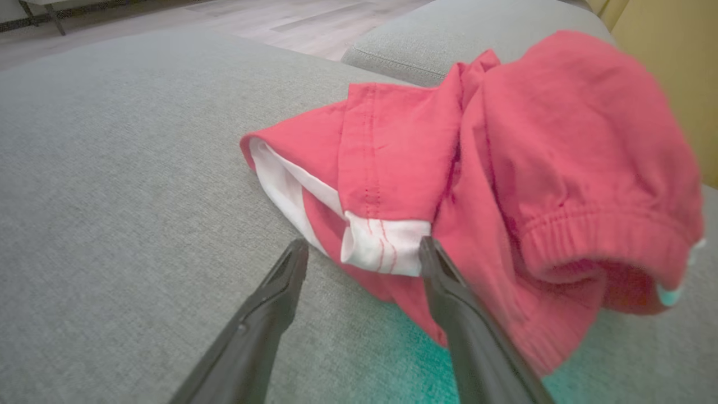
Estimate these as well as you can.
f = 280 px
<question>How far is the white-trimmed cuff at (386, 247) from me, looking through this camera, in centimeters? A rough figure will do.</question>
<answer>11 cm</answer>
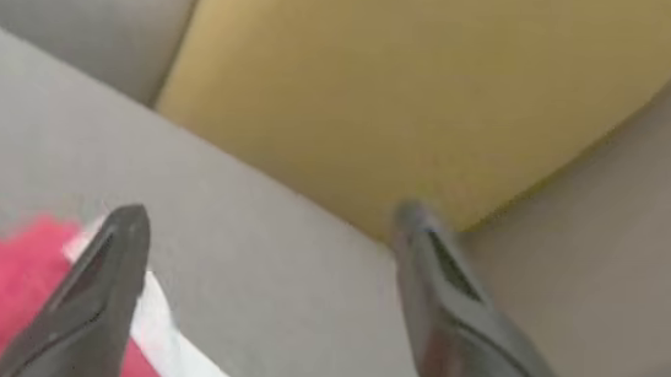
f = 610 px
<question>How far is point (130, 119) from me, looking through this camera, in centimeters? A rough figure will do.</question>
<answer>40 cm</answer>
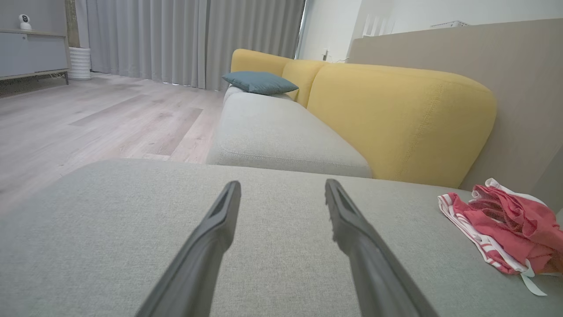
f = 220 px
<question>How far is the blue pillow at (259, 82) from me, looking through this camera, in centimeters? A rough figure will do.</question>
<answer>163 cm</answer>
